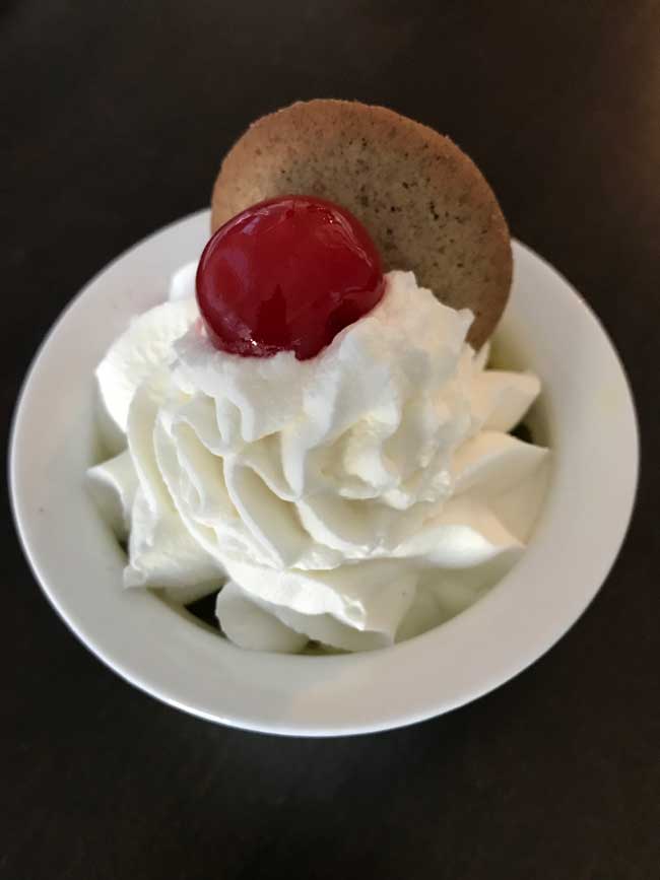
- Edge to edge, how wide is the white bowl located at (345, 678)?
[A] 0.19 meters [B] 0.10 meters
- B
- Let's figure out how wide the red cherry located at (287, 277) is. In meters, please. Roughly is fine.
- 0.03 meters.
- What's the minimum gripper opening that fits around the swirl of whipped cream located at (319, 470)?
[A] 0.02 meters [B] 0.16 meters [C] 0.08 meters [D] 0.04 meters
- C
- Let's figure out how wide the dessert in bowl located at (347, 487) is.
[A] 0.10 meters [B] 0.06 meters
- A
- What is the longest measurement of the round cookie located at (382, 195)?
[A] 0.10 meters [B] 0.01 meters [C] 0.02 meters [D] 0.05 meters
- D
